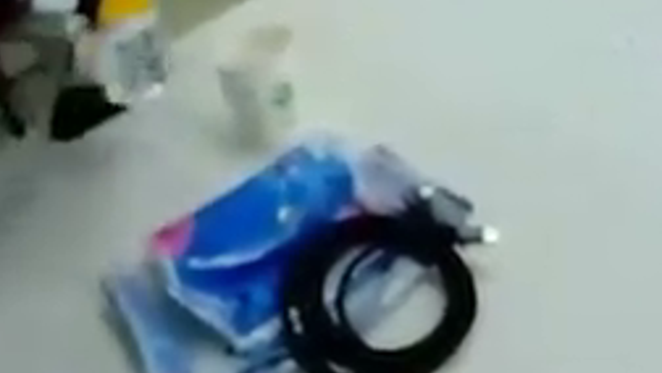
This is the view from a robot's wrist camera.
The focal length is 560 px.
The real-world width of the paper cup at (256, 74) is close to 2.0 in.
